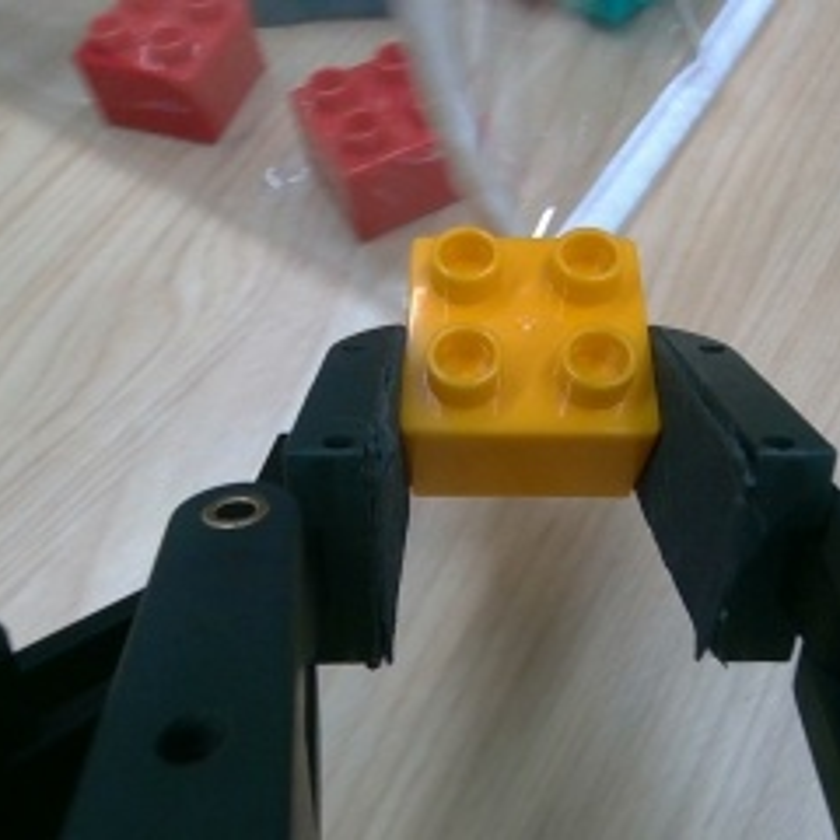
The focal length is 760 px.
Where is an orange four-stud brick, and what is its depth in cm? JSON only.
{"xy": [533, 369], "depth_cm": 10.2}
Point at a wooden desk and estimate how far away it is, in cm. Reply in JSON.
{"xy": [1, 400], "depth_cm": 15.5}
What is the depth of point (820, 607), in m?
0.079
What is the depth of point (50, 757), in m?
0.062
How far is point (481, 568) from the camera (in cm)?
13.6
